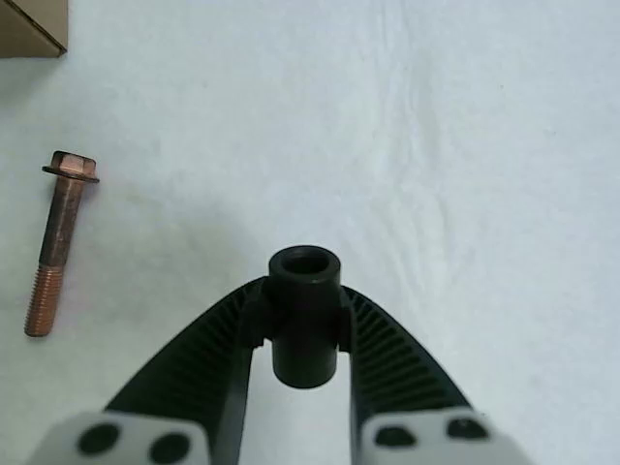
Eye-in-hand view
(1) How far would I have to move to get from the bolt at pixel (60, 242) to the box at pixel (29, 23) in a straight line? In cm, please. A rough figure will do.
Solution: ~8 cm.
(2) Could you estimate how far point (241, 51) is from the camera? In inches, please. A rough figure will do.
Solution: ~7 in.
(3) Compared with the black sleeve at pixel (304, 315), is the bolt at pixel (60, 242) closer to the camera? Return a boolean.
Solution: False
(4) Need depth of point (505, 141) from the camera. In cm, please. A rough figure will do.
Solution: ~18 cm.
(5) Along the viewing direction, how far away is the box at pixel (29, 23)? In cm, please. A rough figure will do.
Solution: ~16 cm.
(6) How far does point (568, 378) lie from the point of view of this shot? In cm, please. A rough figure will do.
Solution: ~18 cm.
